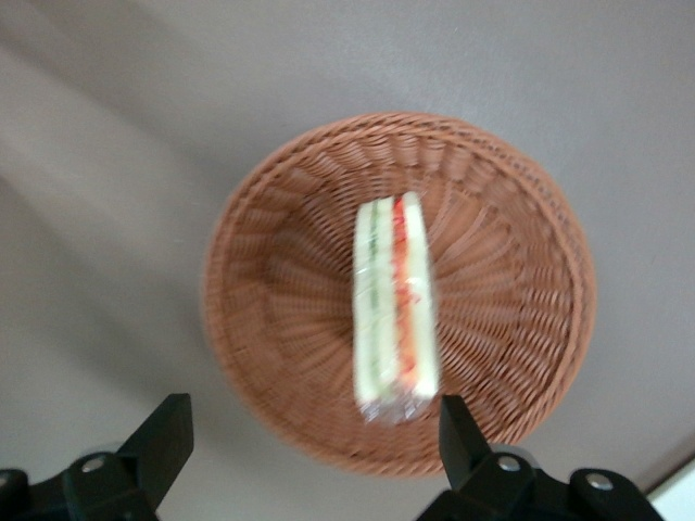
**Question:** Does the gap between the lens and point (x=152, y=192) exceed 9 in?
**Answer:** yep

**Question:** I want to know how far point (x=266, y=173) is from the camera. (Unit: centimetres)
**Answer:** 29.8 cm

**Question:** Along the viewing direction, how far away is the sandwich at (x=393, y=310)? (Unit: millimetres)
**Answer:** 270 mm

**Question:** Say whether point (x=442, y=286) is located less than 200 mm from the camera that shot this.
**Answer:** nope

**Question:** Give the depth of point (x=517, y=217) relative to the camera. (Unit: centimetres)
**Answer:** 31.4 cm

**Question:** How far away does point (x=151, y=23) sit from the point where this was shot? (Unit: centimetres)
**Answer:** 32.8 cm

